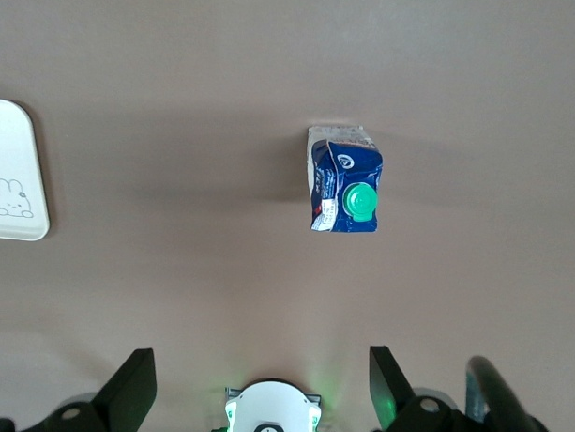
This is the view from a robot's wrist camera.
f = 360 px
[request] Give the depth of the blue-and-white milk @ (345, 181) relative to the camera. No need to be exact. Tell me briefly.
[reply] The camera sees the blue-and-white milk @ (345, 181) at a depth of 0.34 m.
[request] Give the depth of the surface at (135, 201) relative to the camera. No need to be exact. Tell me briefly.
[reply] The camera sees the surface at (135, 201) at a depth of 0.57 m.
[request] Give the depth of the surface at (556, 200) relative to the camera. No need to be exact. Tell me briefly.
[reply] The camera sees the surface at (556, 200) at a depth of 0.54 m.
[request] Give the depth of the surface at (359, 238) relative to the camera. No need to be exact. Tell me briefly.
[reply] The camera sees the surface at (359, 238) at a depth of 0.58 m.
